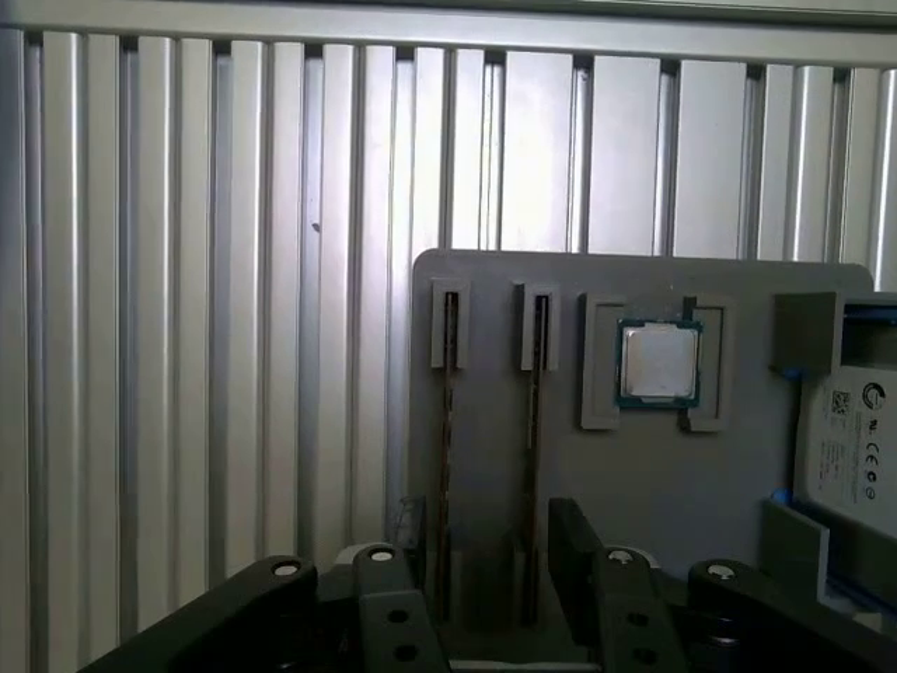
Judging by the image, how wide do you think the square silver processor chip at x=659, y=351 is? 0.033 m
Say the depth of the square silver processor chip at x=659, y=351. 0.230 m
